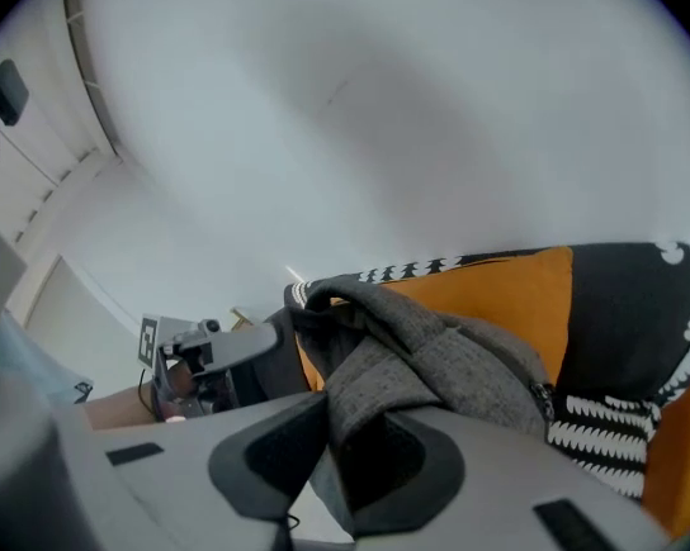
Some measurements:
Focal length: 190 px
The plain white wall located at (376, 120) lies at roughly 10.1 inches from the camera.
Pixel (189, 317) lies at roughly 49.9 inches from the camera.
Pixel (401, 208) lies at roughly 14.0 inches from the camera.
Pixel (393, 158) lies at roughly 11.5 inches from the camera.
Pixel (341, 157) lies at roughly 13.3 inches from the camera.
